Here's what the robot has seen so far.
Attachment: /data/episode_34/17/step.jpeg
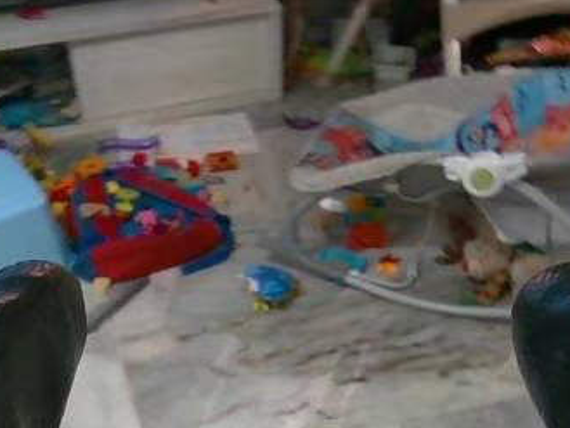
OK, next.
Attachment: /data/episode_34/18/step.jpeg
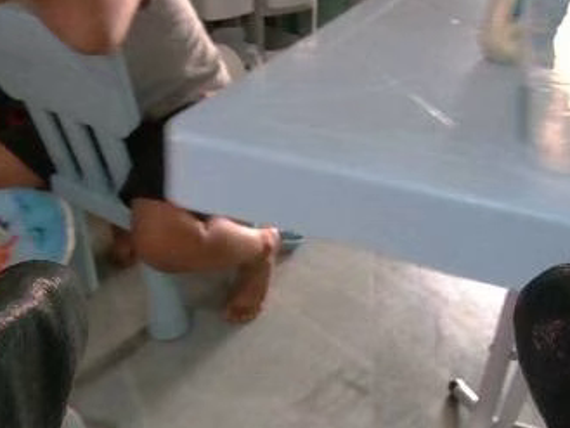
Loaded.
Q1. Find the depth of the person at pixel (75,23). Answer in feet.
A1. Approx. 3.0 feet

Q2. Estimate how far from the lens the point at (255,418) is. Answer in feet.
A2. Approx. 3.8 feet

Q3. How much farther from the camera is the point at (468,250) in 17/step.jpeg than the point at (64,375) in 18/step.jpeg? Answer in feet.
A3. 4.2 feet

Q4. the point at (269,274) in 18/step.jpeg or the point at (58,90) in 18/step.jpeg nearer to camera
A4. The point at (58,90) in 18/step.jpeg

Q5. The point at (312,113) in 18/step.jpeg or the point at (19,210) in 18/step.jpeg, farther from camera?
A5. The point at (19,210) in 18/step.jpeg

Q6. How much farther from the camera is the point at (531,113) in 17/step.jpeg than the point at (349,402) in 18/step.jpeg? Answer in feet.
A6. 0.6 feet

